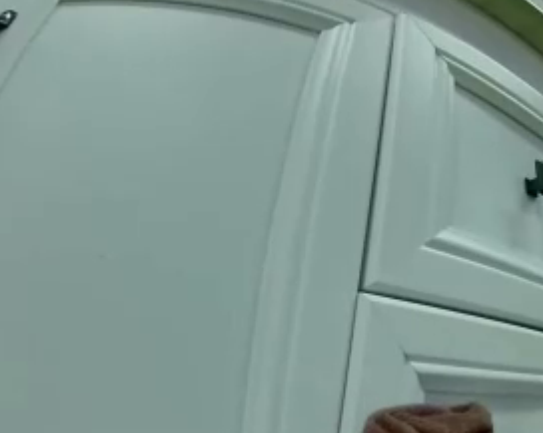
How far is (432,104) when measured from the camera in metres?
0.199

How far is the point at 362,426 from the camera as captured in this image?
0.122 m

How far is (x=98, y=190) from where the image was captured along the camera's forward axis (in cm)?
16.1

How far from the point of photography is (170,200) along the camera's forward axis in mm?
163

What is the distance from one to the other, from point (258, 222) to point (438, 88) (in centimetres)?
16.3

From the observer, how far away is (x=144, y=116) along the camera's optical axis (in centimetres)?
17.8

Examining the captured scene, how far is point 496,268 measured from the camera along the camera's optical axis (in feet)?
0.540

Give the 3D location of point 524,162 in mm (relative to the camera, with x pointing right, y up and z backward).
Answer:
(201, 62, -207)

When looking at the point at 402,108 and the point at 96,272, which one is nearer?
the point at 96,272

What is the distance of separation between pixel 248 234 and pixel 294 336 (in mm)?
57

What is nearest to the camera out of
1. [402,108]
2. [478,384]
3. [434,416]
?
[434,416]

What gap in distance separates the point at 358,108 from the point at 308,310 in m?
0.128

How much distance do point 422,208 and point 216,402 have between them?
0.520ft

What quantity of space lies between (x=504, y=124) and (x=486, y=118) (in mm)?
21

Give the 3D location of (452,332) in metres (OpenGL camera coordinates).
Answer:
(0.105, -0.062, -0.144)

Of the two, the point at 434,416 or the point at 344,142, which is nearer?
the point at 434,416

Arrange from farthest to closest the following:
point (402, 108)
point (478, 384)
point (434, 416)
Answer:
point (402, 108)
point (478, 384)
point (434, 416)

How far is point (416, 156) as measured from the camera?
18.2 centimetres

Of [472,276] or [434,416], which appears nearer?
[434,416]

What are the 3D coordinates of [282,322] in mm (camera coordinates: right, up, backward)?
(4, -51, -143)

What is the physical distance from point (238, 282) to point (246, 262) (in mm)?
11

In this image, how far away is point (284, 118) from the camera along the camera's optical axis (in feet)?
0.611

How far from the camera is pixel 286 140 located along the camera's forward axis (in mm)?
181
